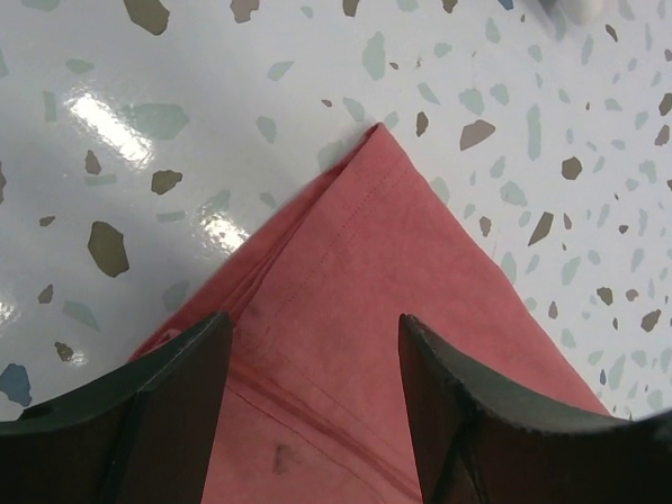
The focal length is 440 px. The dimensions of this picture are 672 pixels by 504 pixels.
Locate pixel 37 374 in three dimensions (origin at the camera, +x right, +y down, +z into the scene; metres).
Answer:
(-0.107, 0.044, 0.155)

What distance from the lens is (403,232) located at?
0.684 feet

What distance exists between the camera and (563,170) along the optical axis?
0.27 metres

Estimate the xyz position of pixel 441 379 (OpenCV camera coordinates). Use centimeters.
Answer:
(2.2, 2.6, 9.0)

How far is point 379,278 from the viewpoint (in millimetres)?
208

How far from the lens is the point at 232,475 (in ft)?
0.61

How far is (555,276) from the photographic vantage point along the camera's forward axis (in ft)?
0.88

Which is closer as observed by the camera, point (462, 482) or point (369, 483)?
point (462, 482)

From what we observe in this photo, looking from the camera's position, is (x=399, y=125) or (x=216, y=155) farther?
(x=399, y=125)

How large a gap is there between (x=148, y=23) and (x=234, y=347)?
0.13 m

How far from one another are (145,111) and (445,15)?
15.6 centimetres

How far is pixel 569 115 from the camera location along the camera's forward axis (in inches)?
10.51

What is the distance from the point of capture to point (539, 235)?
262 mm

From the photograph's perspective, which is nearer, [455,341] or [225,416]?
[225,416]

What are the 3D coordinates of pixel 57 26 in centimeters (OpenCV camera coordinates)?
(-9.8, -7.9, 15.2)

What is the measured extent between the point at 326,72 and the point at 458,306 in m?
0.13

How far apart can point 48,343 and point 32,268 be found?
0.091 feet

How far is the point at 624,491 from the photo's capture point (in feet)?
0.13

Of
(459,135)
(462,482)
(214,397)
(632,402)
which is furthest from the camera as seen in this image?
(632,402)

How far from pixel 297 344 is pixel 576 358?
19.8cm

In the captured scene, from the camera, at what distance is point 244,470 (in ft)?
0.61

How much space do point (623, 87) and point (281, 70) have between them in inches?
9.41

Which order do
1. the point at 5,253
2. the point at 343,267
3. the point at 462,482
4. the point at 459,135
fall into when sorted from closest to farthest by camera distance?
the point at 462,482 → the point at 5,253 → the point at 343,267 → the point at 459,135
